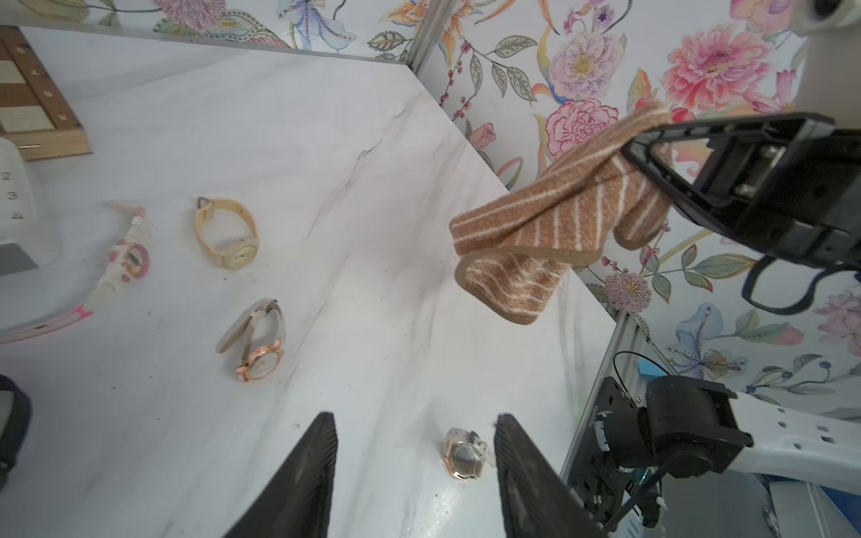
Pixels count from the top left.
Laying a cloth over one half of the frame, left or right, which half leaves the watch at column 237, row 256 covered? left
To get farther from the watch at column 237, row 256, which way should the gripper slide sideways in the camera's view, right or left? right
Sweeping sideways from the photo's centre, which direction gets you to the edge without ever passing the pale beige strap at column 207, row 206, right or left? right
